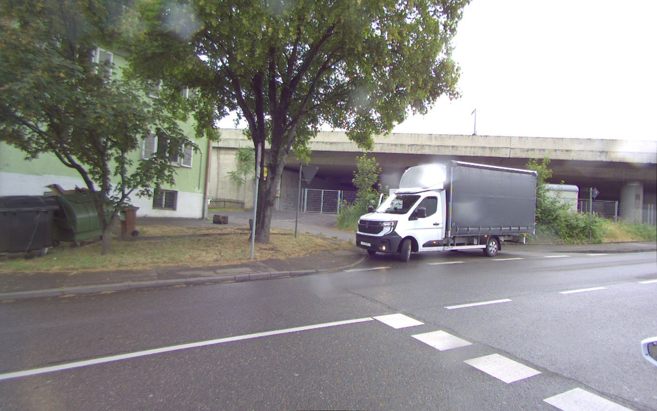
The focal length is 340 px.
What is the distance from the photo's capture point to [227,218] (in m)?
19.9

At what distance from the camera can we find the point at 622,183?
30.9 meters

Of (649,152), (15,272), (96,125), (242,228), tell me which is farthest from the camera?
(649,152)

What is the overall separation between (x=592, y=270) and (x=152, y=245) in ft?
40.4

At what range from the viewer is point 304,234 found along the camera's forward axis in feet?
44.7

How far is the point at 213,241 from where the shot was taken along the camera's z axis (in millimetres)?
10828

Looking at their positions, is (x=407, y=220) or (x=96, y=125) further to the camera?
(x=407, y=220)

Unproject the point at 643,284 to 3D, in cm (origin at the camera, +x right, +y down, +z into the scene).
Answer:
(684, 161, 738)

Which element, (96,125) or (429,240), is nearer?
(96,125)

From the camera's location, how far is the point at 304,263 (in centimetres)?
895

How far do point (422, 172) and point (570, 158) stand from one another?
24737mm

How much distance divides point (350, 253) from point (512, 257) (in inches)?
221

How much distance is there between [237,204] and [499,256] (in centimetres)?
2523

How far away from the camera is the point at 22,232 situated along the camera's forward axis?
7.81 meters

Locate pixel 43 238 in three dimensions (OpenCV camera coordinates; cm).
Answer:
(-697, 72, 817)

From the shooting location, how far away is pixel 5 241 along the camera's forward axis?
7.50 m

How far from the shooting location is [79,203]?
892cm

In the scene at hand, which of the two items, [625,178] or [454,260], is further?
[625,178]

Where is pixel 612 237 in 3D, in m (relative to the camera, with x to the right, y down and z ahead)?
(16.29, 1.64, 19.49)

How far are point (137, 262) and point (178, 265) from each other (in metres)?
1.05

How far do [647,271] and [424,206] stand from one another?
241 inches

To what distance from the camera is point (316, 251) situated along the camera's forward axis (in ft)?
35.8

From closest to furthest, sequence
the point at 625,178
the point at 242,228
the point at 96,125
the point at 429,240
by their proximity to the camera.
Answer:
1. the point at 96,125
2. the point at 429,240
3. the point at 242,228
4. the point at 625,178
